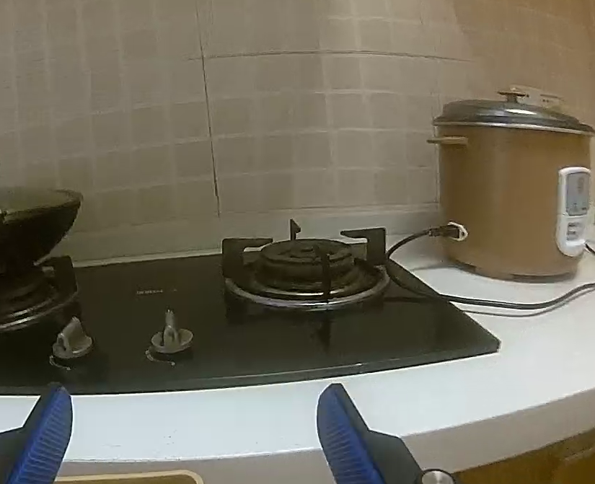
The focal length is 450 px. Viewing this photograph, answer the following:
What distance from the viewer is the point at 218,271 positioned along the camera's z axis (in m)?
0.653

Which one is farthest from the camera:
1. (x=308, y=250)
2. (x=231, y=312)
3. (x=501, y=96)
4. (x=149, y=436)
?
(x=501, y=96)

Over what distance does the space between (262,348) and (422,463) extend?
0.610 ft

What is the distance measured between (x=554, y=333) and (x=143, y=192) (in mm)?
707

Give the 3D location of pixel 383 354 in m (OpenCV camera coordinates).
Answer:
(0.080, 0.099, 0.390)

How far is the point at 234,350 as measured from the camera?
15.91 inches

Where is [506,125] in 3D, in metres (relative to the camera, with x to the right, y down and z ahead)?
(0.289, -0.158, 0.541)

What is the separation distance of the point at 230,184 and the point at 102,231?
262 millimetres

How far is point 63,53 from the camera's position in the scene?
0.706 meters

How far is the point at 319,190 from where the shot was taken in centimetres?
85.5

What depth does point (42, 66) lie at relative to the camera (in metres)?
0.702

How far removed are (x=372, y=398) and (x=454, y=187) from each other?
41.8cm

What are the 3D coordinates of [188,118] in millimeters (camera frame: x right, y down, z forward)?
(-193, -230, 782)

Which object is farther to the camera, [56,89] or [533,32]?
[533,32]

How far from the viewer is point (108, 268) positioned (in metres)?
0.685

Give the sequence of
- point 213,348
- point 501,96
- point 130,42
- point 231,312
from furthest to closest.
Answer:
point 501,96, point 130,42, point 231,312, point 213,348

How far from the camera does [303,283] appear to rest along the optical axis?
0.535m

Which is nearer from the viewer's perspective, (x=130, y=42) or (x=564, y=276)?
(x=564, y=276)

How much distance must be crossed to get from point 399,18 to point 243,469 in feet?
2.794

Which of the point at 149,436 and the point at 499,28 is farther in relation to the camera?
the point at 499,28

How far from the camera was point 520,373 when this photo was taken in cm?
35.2

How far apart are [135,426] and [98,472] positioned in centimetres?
4.7

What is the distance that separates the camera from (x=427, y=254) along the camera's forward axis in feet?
2.346
